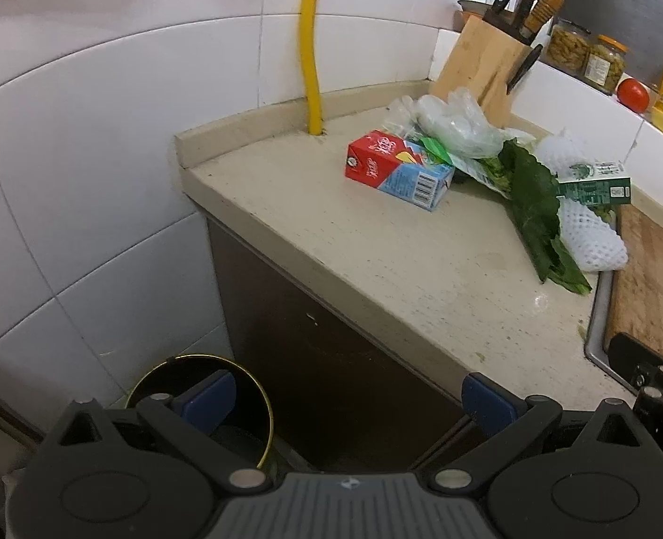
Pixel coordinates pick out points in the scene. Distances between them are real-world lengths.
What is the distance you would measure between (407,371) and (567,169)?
330mm

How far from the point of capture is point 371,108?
0.574 meters

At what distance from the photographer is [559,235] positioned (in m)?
0.302

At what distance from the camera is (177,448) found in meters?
0.067

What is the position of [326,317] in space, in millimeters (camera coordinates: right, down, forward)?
(-6, 49, 356)

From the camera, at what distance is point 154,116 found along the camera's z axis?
0.321 meters

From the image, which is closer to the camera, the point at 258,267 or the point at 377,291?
the point at 377,291

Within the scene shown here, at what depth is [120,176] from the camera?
32.8cm

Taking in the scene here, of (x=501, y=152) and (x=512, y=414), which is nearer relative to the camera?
(x=512, y=414)

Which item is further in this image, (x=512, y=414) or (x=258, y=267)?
(x=258, y=267)

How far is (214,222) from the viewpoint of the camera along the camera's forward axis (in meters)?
0.438

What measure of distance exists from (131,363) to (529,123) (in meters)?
0.834

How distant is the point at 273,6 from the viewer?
33.8cm

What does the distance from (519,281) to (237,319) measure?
43.7 cm

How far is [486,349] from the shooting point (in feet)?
0.751

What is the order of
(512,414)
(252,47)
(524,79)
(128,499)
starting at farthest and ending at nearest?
(524,79), (252,47), (512,414), (128,499)

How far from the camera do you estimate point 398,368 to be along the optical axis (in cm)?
29.8

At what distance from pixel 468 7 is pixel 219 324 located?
0.797 meters

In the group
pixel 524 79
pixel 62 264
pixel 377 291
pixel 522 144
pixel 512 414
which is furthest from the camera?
pixel 524 79

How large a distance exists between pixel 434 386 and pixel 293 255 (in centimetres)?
16.1

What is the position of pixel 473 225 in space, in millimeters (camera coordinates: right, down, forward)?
(146, -47, 340)

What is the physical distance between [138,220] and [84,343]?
18.9 centimetres

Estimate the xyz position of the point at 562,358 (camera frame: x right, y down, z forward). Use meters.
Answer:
(0.181, 0.068, 0.225)
